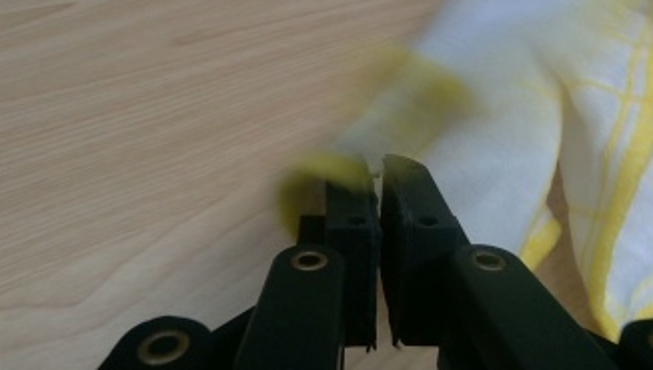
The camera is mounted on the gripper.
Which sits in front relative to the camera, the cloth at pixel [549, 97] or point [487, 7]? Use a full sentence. Of the cloth at pixel [549, 97] and point [487, 7], the camera is closer to the cloth at pixel [549, 97].
